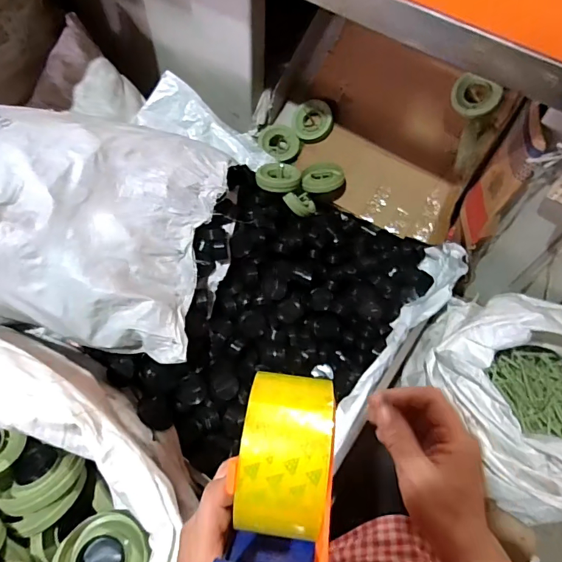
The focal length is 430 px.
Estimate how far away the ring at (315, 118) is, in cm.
140.1
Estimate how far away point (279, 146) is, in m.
1.394
